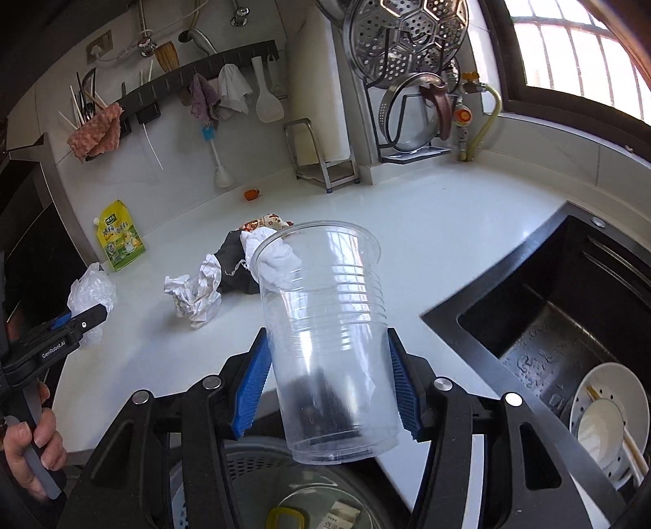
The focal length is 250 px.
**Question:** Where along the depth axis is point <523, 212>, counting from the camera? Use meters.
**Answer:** 0.299 meters

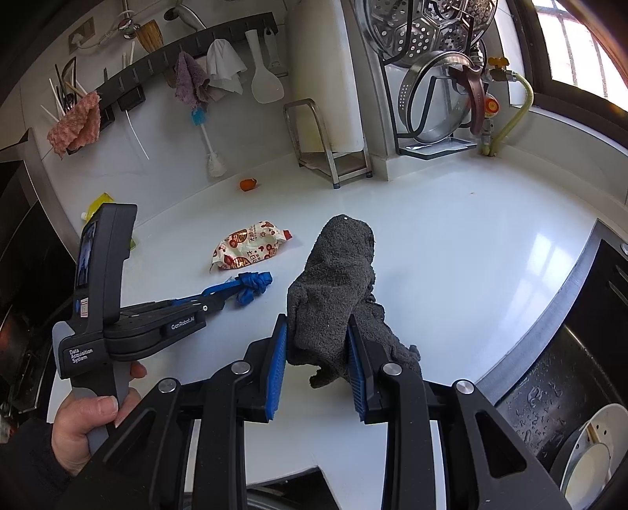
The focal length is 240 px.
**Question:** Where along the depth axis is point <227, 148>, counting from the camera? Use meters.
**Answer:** 0.502 meters

